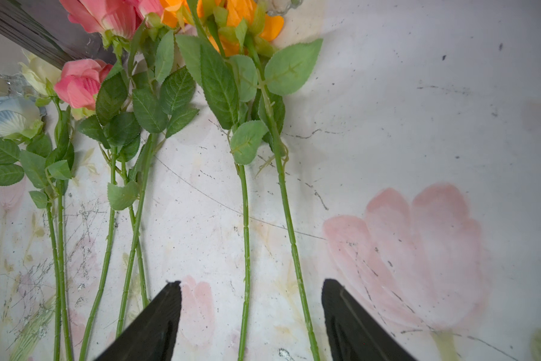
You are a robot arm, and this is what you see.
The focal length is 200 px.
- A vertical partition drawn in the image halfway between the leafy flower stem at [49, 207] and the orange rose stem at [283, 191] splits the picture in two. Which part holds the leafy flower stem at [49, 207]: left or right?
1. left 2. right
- 1
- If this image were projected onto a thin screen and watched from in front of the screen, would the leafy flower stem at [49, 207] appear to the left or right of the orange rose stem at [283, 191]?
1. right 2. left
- 2
